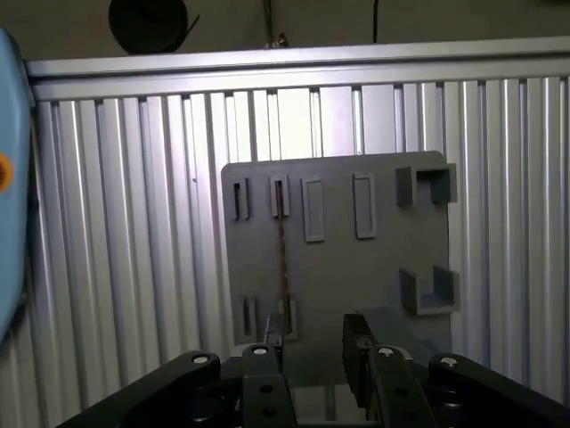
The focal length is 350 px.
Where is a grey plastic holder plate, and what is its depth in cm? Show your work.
Position in the image: (367, 240)
Endpoints: (230, 277), (447, 263)
Size in the image = √((447 - 230)² + (277 - 263)²) = 217 px
Real size ≈ 20.4 cm
Depth = focal length × real size / size in the image = 350 × 20.4 / 217 = 32.9 cm
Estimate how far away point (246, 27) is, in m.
1.105
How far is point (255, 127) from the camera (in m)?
0.325
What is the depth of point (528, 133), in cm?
33.2
